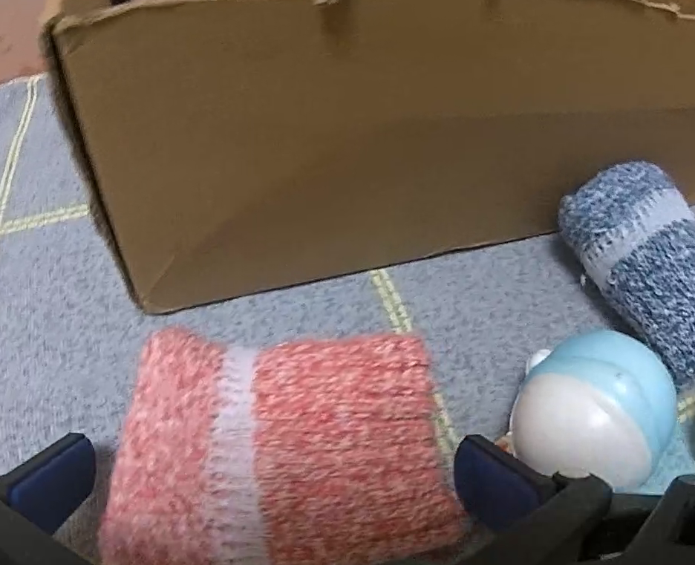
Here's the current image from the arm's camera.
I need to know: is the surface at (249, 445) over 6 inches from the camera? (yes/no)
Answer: no
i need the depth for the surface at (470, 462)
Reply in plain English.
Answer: Estimated at 4.9 inches.
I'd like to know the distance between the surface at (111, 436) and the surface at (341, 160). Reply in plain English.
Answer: Around 4.1 inches.
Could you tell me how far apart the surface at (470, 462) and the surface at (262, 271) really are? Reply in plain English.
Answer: Straight line: 3.6 inches.
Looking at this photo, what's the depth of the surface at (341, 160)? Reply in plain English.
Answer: The surface at (341, 160) sits about 5.9 inches away.
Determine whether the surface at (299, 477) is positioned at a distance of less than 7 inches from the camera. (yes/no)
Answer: yes
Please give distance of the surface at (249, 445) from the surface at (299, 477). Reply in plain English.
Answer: They're about 0.5 inches apart.
